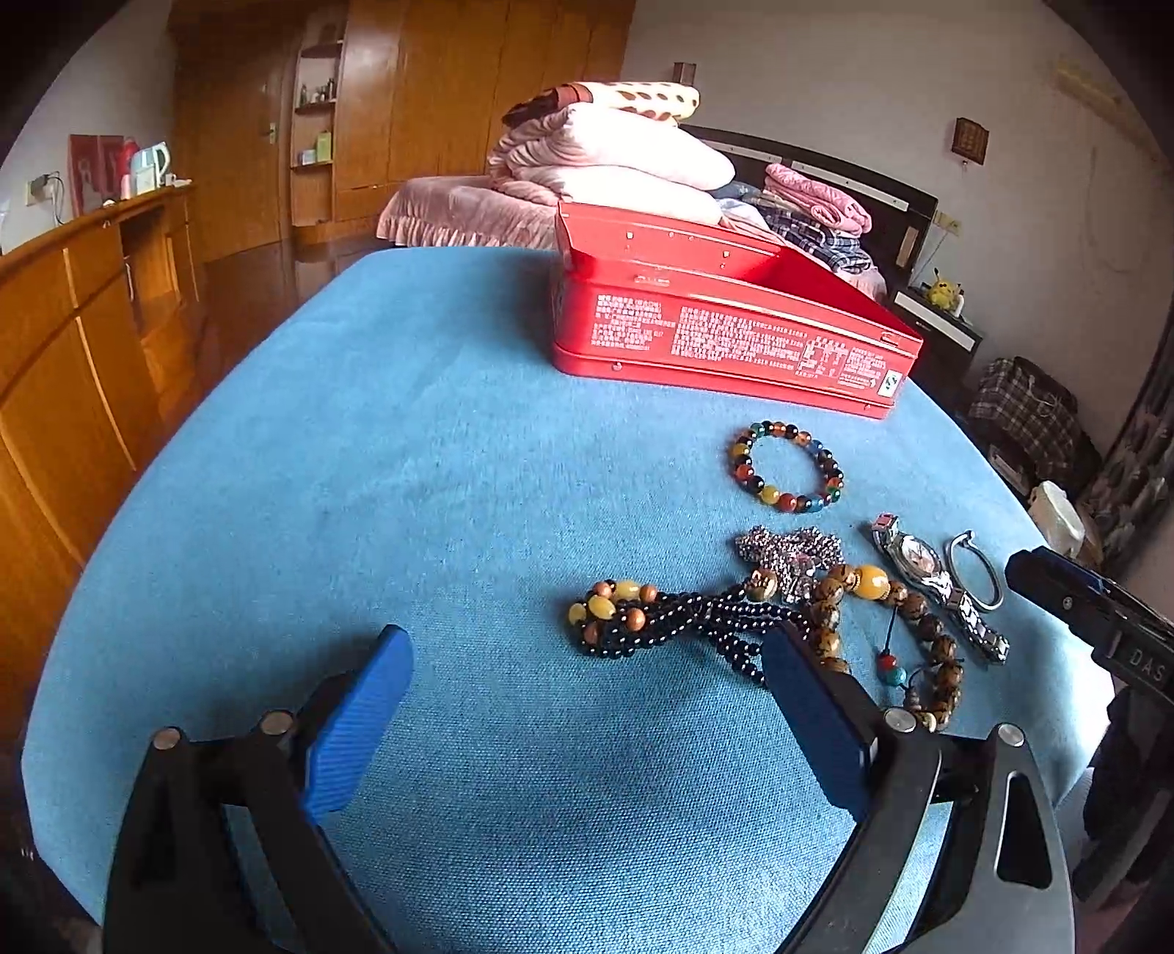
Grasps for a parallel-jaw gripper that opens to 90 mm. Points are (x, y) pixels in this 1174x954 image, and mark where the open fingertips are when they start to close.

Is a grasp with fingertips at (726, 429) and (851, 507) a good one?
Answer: Yes

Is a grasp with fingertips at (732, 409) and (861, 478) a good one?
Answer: No

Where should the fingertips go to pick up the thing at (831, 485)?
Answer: [[719, 430], [856, 509]]

